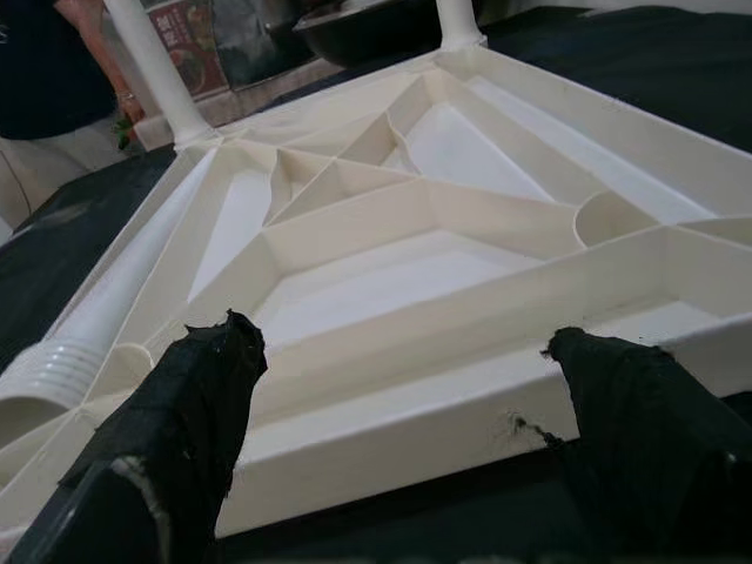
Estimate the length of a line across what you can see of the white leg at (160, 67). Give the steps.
Physical size ≈ 3.3 cm
Endpoints: (143, 77), (171, 61)
Size in pixels = √((171 − 143)² + (77 − 61)²) = 32 px
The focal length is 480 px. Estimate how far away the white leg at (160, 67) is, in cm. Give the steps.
Distance = focal length × physical size ÷ size in pixels = 480 × 3.3 ÷ 32 = 49.5 cm
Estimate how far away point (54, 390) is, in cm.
17.8
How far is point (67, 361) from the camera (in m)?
0.191
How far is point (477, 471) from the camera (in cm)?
14.6
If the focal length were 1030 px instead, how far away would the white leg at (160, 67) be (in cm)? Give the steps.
Distance = focal length × physical size ÷ size in pixels = 1030 × 3.3 ÷ 32 = 106.2 cm
